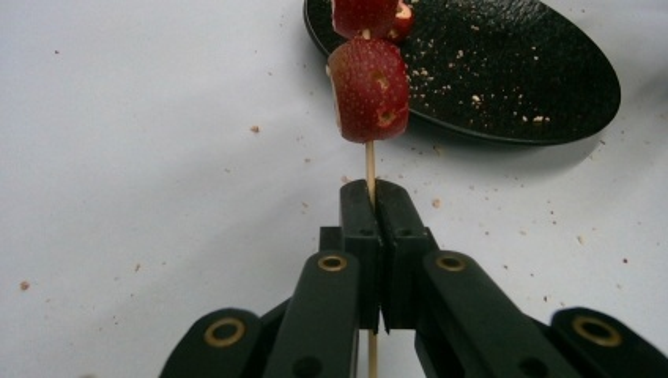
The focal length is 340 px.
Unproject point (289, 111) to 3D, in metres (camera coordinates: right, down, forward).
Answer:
(-0.025, -0.043, 0.188)

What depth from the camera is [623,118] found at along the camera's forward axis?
23.4 cm

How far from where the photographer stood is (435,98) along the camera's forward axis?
0.636ft

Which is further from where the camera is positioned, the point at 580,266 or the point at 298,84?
the point at 298,84

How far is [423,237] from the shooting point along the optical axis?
76 millimetres

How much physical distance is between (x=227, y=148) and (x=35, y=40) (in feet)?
0.446

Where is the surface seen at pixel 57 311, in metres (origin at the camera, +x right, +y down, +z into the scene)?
(-0.093, 0.041, 0.114)

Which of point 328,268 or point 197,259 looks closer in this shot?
point 328,268

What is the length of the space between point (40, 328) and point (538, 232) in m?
0.202

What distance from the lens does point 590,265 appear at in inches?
6.15

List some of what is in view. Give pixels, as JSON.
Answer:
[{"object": "thin wooden skewer", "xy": [371, 161]}]

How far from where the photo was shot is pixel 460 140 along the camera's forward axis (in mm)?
194

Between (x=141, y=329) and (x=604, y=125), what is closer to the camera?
(x=141, y=329)

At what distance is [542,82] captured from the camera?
224mm

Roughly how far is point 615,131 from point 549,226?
0.112 m

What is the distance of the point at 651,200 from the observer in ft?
0.619

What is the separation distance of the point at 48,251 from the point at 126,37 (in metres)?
0.142

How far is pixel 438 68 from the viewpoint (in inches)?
8.63
